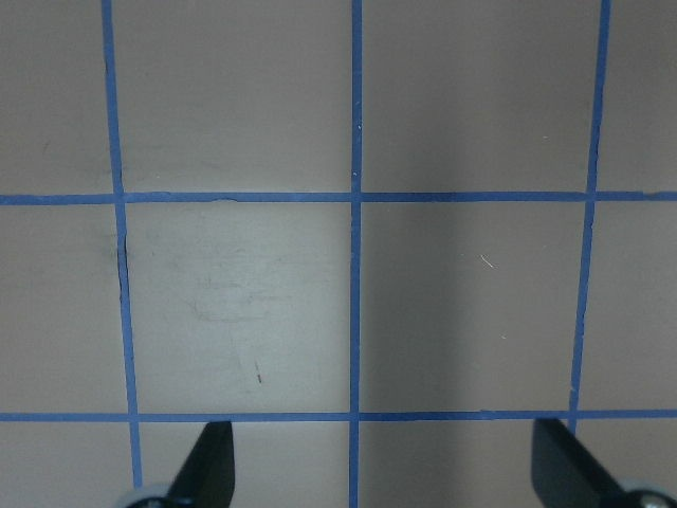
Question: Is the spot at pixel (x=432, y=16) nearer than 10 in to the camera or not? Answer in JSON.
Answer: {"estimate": false}

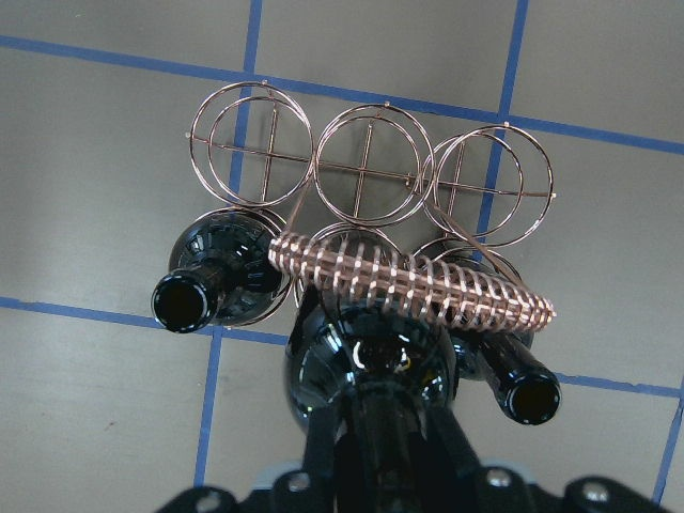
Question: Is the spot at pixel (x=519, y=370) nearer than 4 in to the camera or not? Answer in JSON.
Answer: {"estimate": false}

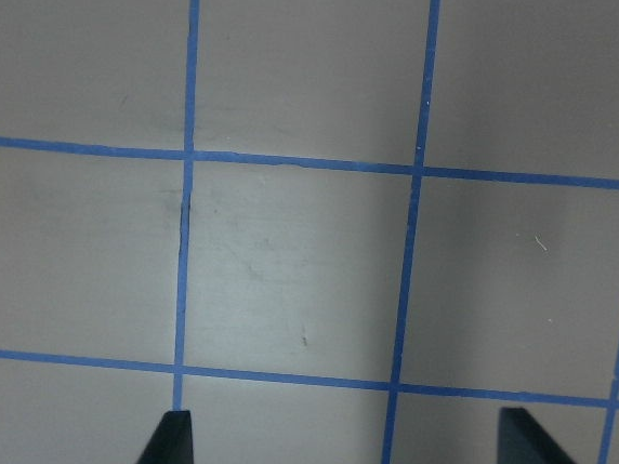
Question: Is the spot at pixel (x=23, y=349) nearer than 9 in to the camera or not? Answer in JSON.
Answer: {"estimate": false}

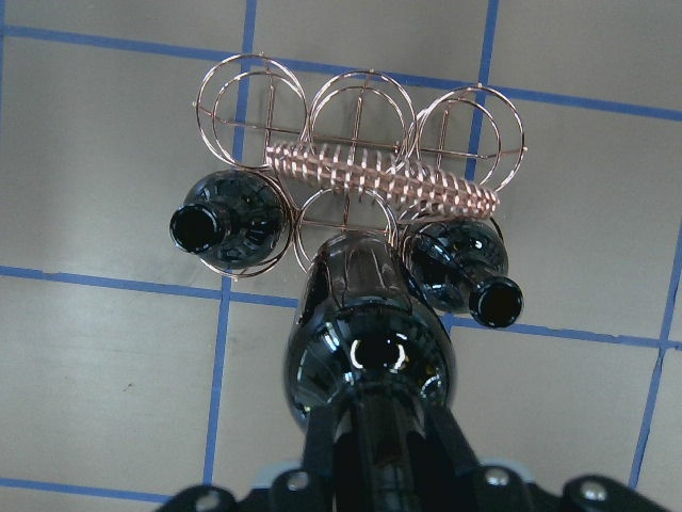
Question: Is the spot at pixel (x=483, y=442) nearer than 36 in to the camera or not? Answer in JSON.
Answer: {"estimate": true}

